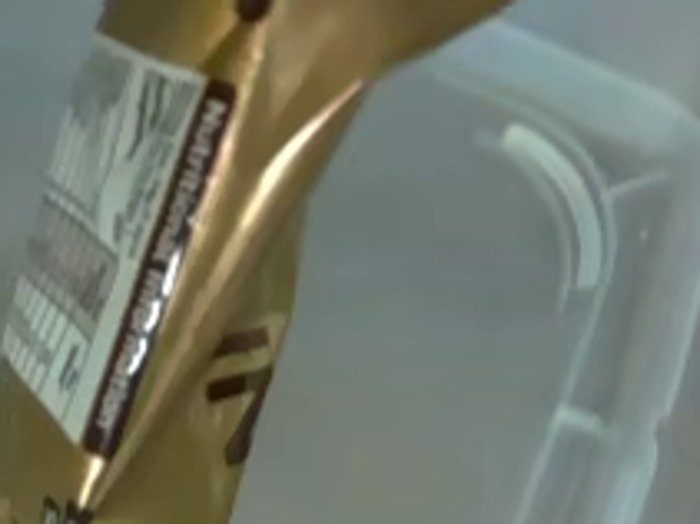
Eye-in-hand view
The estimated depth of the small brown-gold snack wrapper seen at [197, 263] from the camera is 8.0cm.
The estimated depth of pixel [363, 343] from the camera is 23.9cm.
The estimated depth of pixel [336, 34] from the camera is 7.9cm.
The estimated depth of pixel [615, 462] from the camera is 24.3cm.
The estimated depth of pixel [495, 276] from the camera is 24.8cm.
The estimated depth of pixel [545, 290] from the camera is 25.0cm.
